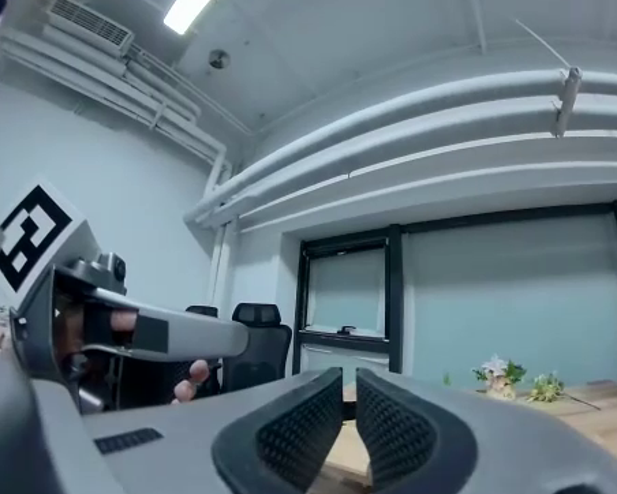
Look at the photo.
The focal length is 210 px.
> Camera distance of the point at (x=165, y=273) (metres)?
~1.92 metres
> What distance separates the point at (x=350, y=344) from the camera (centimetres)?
~142 centimetres
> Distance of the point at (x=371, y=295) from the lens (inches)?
~58 inches
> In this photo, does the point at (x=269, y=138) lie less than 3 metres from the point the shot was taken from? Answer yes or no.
yes
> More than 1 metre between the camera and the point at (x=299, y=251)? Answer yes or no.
yes
